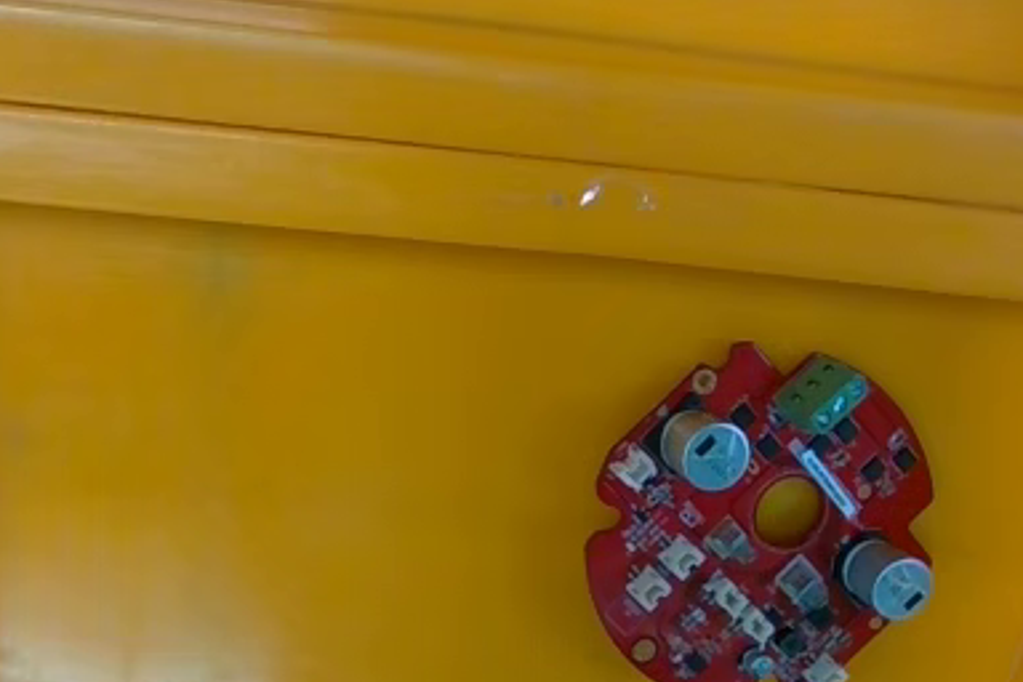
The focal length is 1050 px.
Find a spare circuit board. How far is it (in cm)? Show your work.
Position in the image: (752, 520)
Endpoints: (628, 663), (896, 403)
Span in the image = sqrt((896 - 628)^2 + (663 - 403)^2) = 373 px
Real span: about 9.2 cm
Depth = focal length * real span / span in the image = 1050 * 9.2 / 373 = 25.9 cm
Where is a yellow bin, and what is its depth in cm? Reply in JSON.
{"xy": [219, 494], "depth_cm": 25.6}
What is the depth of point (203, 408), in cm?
24.8
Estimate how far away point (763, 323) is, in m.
0.25
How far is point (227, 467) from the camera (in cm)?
25.4
